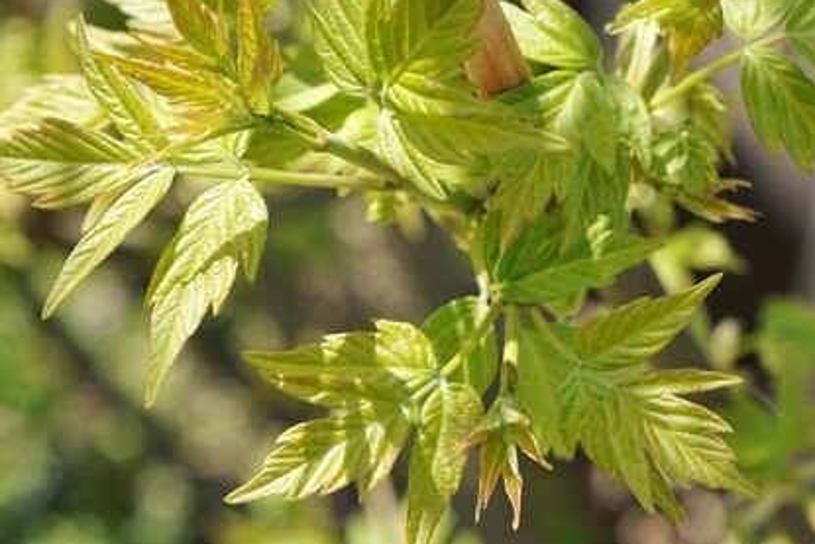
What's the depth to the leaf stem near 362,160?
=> ~35.7 centimetres
